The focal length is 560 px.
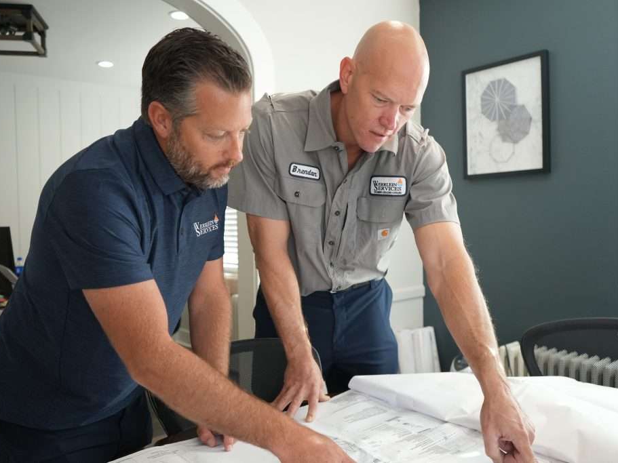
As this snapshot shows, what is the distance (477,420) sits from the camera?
1.18 meters

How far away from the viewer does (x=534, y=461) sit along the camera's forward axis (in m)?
1.00

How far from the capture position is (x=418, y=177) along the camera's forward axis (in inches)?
65.0

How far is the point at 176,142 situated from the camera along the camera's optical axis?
1.09 metres

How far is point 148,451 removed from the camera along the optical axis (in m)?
1.09

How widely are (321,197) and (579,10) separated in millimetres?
1817

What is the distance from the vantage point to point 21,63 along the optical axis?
5.40 meters

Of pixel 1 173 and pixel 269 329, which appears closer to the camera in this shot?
pixel 269 329

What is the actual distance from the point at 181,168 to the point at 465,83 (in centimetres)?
242

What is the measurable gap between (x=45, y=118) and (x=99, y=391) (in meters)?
5.59

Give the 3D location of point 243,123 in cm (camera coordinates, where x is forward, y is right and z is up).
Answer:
(107, -13, 21)

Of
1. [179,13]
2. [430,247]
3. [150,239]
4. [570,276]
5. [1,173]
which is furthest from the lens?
[1,173]

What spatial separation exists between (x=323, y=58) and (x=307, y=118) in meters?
1.39

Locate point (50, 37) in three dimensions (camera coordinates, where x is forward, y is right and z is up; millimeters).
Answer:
(4670, -2139, 1606)

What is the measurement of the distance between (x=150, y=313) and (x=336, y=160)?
0.88m

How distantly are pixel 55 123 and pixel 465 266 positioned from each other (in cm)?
567

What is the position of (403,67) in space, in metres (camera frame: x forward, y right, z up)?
(1.39, 0.24, 0.41)

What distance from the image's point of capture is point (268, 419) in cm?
87

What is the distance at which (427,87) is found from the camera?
3375 mm

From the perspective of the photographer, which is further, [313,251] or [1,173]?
[1,173]

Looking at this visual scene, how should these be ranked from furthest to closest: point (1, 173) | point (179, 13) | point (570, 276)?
point (1, 173) > point (179, 13) > point (570, 276)

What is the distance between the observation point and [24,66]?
5.52m

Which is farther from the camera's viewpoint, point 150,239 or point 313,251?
point 313,251
